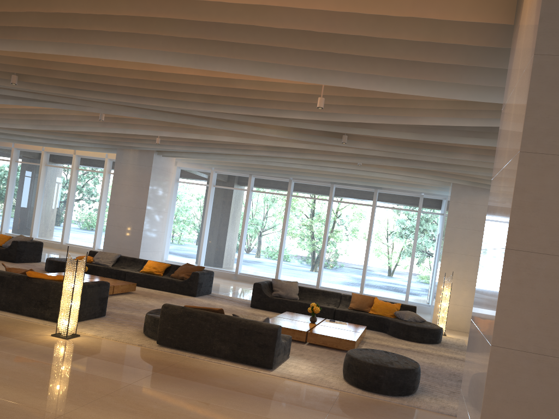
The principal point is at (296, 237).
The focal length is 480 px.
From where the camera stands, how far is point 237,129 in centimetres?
871

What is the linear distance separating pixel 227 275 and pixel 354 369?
34.4 ft

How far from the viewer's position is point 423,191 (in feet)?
45.7

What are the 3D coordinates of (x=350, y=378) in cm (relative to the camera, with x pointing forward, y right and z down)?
(600, 67, 175)

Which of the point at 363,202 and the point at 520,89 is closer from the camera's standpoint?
the point at 520,89

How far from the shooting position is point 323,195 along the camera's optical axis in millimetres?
15511

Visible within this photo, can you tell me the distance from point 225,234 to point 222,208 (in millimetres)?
913

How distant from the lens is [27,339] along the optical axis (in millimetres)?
6044

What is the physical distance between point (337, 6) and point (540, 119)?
2.23 m

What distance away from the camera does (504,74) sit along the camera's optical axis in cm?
498

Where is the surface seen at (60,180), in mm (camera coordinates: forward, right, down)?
(18012, -8758, -2127)

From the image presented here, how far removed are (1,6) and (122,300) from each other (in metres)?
5.58

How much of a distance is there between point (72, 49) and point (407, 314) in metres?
7.67

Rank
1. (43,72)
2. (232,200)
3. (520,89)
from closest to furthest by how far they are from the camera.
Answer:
(520,89) → (43,72) → (232,200)

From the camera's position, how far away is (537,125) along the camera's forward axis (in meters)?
3.06

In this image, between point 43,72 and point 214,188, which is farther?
point 214,188

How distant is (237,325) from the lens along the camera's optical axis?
20.5ft

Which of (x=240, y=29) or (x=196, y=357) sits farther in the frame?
(x=196, y=357)

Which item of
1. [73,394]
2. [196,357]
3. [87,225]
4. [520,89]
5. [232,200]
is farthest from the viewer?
[87,225]

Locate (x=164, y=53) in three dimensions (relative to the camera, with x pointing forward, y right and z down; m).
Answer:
(5.62, -1.53, -2.13)

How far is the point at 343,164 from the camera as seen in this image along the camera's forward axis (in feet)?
37.8

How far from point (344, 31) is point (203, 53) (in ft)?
5.35

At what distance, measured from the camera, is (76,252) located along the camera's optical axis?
1748cm
